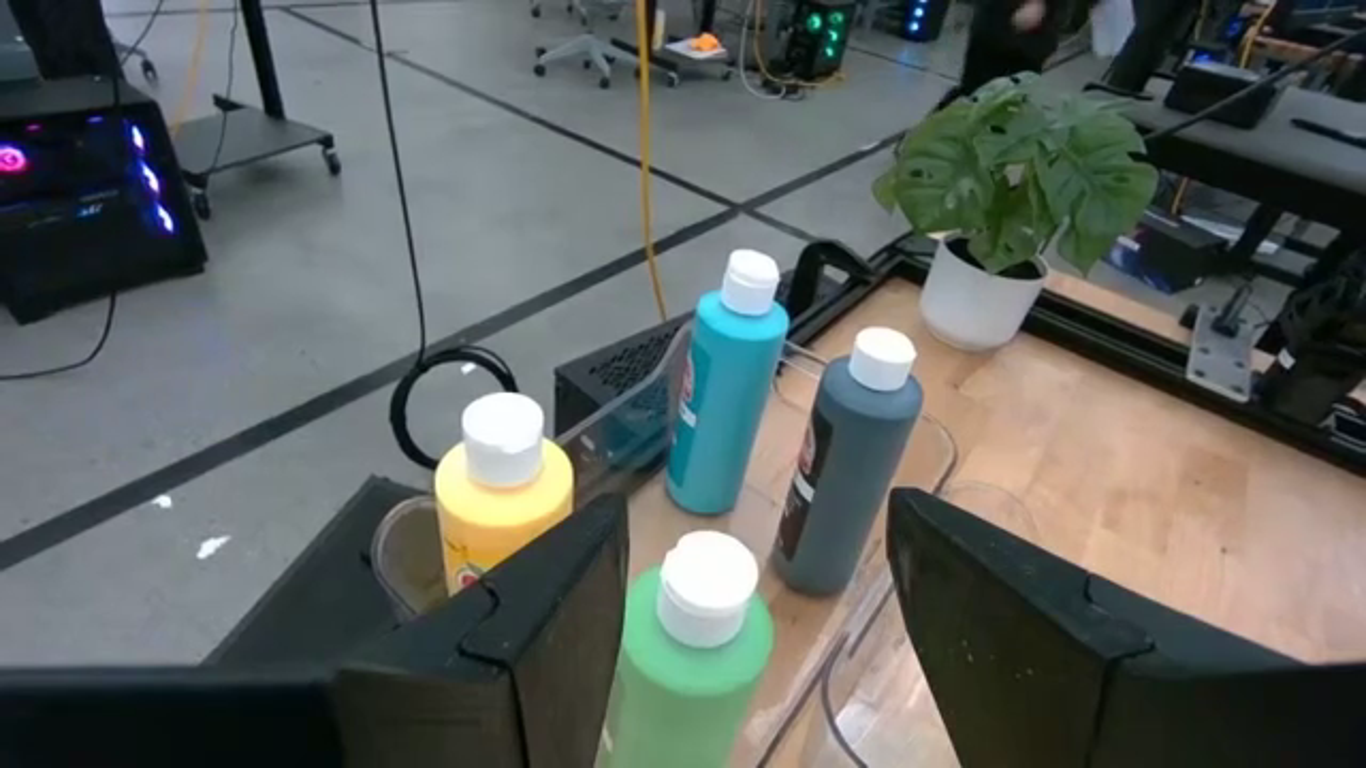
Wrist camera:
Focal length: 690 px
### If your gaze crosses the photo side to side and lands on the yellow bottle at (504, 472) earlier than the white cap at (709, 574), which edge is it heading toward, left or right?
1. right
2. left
1. right

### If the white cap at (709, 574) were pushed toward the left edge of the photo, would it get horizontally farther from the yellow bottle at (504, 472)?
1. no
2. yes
1. no

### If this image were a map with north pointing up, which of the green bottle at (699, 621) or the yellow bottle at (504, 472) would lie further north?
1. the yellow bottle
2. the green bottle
1. the yellow bottle

